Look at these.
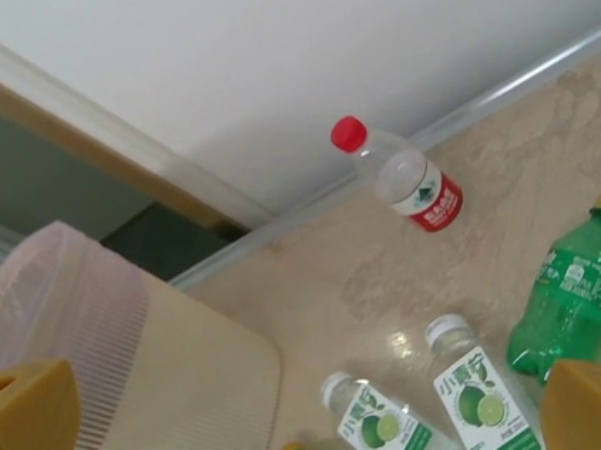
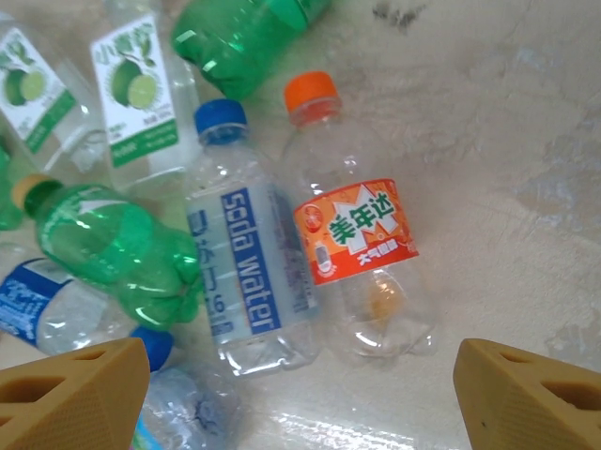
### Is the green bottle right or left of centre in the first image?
right

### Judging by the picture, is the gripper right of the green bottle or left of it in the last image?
right

